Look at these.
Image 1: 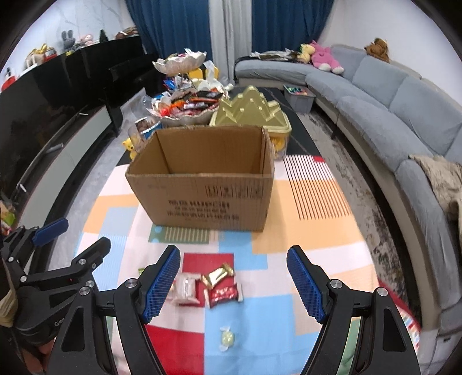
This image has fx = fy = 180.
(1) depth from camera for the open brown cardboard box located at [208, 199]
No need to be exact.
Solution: About 0.27 meters
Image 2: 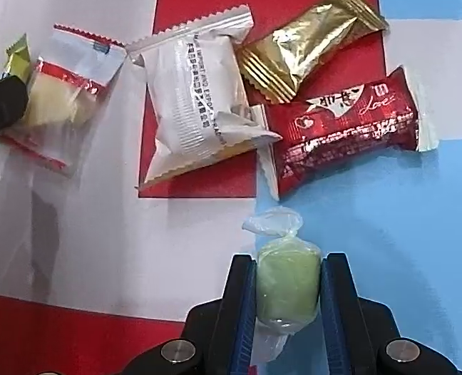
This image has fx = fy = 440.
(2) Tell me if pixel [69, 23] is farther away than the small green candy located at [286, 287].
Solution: Yes
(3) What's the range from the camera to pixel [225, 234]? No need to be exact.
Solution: About 0.16 meters
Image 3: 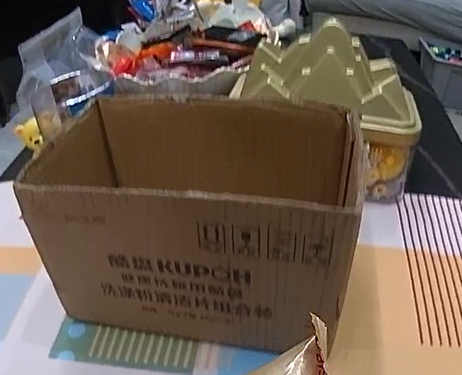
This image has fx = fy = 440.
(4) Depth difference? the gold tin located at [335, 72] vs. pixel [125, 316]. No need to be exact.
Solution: About 0.09 meters
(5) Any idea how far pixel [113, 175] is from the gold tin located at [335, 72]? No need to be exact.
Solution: About 0.24 meters
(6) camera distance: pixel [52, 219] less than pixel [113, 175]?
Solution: Yes
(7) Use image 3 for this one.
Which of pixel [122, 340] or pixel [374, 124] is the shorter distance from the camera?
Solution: Pixel [122, 340]
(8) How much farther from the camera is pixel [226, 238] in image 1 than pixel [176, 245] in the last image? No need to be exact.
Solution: 0.07 meters
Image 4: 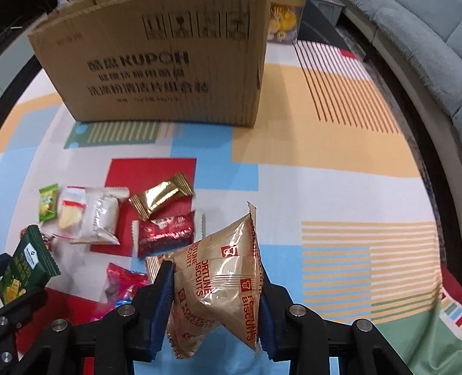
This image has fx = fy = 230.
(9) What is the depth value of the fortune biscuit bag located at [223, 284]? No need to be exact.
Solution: About 0.08 meters
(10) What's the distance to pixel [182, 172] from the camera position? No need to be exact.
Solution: About 0.22 meters
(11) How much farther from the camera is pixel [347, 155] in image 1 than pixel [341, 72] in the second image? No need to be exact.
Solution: 0.94 meters
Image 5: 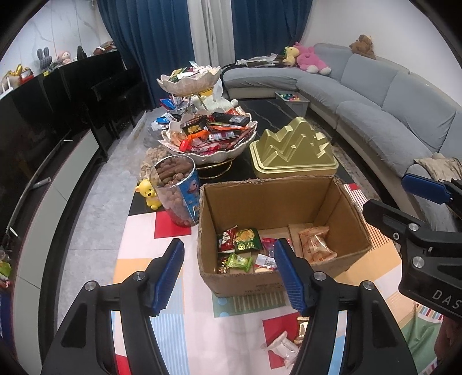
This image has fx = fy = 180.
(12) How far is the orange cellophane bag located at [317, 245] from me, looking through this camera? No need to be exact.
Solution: About 0.29 meters
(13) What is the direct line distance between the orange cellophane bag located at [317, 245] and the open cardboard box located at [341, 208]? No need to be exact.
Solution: About 0.08 meters
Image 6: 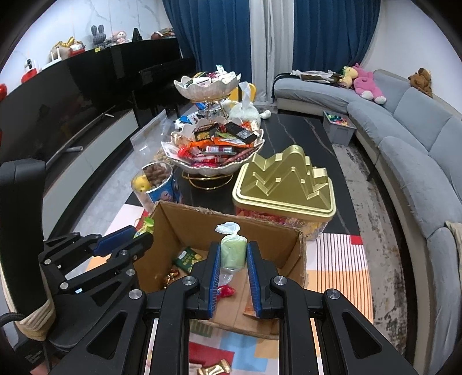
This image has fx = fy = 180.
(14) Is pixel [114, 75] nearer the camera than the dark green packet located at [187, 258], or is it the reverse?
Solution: The dark green packet located at [187, 258]
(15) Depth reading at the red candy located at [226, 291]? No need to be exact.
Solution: About 0.29 meters
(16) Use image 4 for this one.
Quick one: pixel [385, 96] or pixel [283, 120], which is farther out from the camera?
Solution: Pixel [385, 96]
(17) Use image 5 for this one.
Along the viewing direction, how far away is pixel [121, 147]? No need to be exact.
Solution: About 1.56 meters
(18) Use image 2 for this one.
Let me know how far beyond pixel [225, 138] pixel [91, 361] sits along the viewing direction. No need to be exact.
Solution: About 0.03 meters
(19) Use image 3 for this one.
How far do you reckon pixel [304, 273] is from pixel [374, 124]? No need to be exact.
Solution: About 0.23 meters
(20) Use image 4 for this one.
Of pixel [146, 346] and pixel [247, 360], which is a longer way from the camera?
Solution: Pixel [247, 360]
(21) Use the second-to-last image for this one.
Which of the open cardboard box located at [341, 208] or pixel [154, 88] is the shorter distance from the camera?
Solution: The open cardboard box located at [341, 208]
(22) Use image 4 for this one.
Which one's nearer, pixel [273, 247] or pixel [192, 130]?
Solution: Pixel [273, 247]
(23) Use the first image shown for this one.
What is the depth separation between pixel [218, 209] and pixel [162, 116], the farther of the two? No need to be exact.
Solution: About 0.20 meters
